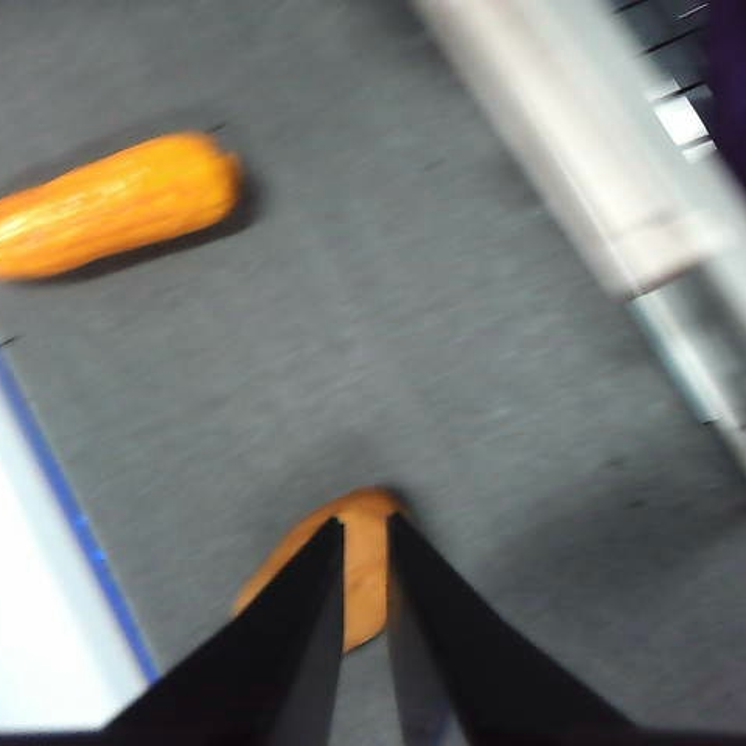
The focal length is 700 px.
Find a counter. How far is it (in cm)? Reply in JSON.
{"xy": [366, 344], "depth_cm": 37.0}
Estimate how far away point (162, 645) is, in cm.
33.0
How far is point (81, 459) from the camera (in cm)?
34.1
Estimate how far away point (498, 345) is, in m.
0.379
